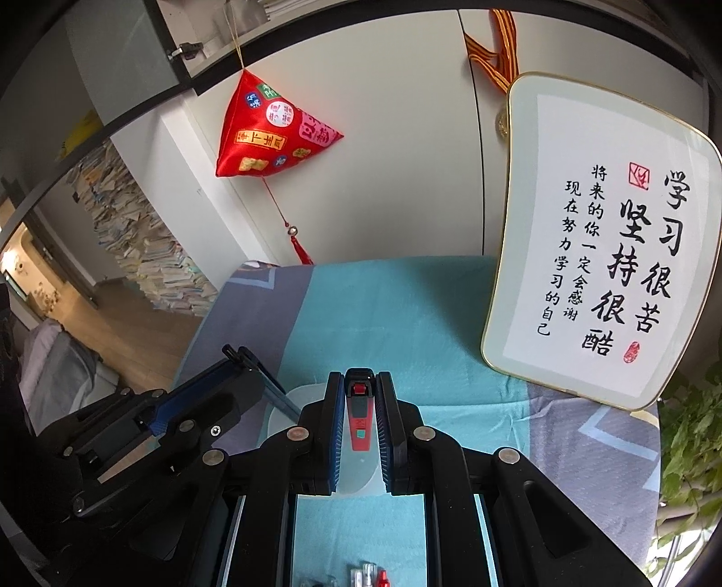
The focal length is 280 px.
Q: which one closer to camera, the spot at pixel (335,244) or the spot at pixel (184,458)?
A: The spot at pixel (184,458), by the look of it.
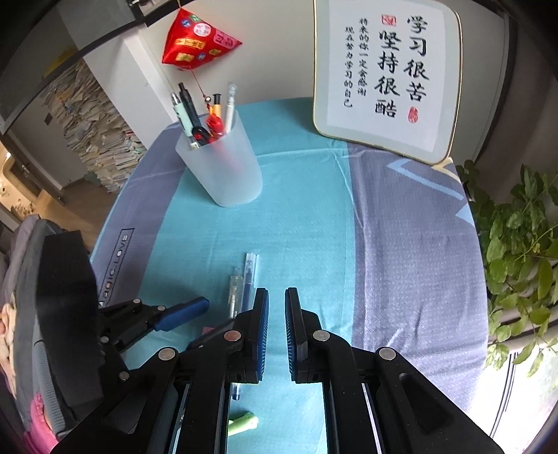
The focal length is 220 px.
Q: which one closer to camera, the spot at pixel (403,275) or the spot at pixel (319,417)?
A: The spot at pixel (319,417), by the look of it.
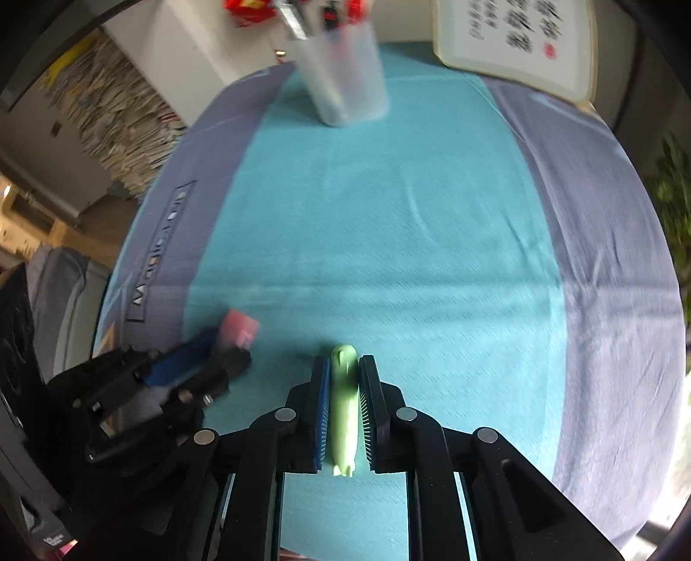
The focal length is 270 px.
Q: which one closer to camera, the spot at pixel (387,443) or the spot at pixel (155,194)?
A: The spot at pixel (387,443), by the look of it.
